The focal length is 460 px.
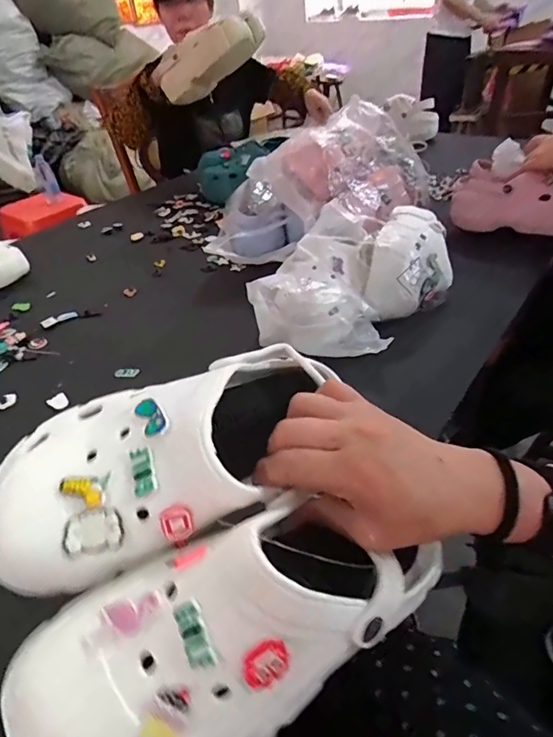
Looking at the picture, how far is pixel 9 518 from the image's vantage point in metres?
0.249

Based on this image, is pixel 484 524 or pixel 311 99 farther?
pixel 311 99

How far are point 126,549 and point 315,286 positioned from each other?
39.9 centimetres

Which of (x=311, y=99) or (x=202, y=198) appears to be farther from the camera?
(x=311, y=99)

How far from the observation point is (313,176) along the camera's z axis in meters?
0.731

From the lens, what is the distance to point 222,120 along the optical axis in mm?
1460

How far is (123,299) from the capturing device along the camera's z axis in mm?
806

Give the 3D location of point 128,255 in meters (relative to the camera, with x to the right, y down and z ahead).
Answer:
(-0.294, -0.224, 0.915)

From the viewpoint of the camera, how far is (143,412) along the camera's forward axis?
285mm

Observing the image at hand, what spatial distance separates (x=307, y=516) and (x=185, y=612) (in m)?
0.092

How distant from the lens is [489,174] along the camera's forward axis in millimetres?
848

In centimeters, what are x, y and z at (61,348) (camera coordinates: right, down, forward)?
(-33.1, -3.1, 71.0)

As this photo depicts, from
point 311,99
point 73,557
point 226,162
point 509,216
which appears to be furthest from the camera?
point 311,99

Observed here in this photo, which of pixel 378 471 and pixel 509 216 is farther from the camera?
pixel 509 216

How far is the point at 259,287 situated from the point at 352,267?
0.571ft

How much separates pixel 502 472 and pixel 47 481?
0.881 feet

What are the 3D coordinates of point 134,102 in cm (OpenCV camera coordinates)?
(-37.6, -70.7, 122.4)

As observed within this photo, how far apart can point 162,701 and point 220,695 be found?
2.7 centimetres

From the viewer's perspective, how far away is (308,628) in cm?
23.5

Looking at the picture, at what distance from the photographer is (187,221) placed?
40.85 inches

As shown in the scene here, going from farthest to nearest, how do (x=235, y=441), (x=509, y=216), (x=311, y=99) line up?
1. (x=311, y=99)
2. (x=509, y=216)
3. (x=235, y=441)

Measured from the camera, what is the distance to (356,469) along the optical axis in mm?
253

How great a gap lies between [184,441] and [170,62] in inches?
45.16
